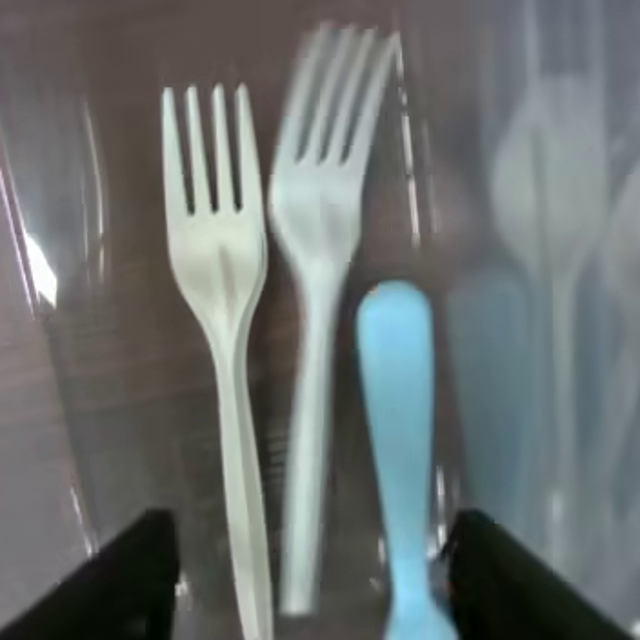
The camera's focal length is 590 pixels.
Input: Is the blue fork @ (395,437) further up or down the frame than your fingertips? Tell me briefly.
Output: In the frame, the blue fork @ (395,437) appears further up.
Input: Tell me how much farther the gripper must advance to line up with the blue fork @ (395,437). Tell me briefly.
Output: About 3.0 inches along the axis.
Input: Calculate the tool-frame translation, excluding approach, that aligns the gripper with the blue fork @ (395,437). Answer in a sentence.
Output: Move the gripper 0.9 inches to the right and 1.5 inches down.
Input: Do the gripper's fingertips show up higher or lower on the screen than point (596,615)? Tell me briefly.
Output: In the picture, the gripper's fingertips appear higher than point (596,615).
